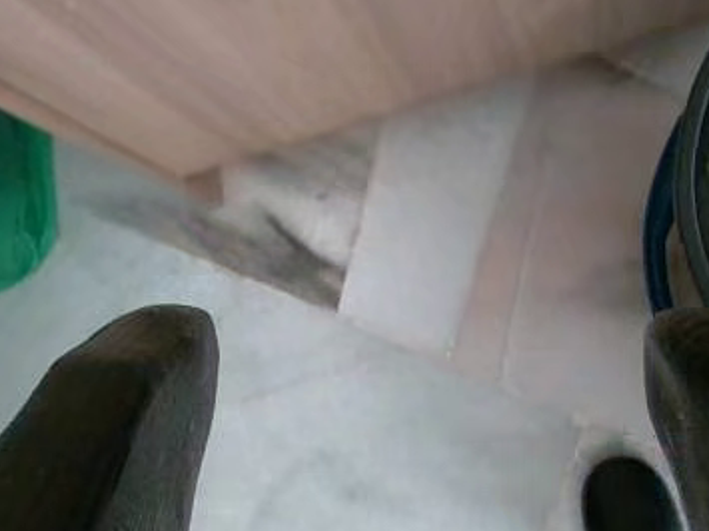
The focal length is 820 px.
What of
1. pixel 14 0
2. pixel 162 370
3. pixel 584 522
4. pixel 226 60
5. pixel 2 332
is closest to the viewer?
pixel 162 370

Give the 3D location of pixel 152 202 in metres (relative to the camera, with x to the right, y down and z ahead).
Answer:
(-0.199, -0.062, 0.807)

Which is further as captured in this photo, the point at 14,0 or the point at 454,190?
the point at 454,190

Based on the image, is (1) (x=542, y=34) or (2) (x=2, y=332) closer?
(1) (x=542, y=34)

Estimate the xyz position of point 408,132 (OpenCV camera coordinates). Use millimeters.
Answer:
(50, -121, 741)

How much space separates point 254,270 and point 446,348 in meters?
0.196

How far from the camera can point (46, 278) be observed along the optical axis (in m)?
0.835

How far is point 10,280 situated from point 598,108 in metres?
0.598

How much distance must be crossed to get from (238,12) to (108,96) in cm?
11.7

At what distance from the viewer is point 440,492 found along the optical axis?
0.673 metres

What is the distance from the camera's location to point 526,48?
613 mm

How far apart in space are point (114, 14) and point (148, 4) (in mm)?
19

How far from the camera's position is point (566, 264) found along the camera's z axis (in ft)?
2.236

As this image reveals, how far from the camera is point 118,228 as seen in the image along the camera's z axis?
81.5 centimetres

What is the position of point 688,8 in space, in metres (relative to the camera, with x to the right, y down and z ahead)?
(0.246, -0.189, 0.591)

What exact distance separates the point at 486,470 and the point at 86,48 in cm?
44.1

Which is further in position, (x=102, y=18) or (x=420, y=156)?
(x=420, y=156)

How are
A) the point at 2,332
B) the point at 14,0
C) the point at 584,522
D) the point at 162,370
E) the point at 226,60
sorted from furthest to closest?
1. the point at 2,332
2. the point at 584,522
3. the point at 226,60
4. the point at 14,0
5. the point at 162,370

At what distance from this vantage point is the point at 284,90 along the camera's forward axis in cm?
58.0

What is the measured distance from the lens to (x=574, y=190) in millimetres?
689

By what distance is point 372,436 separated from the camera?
70.0cm

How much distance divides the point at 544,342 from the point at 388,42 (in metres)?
0.286

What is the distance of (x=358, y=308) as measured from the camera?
72.7cm
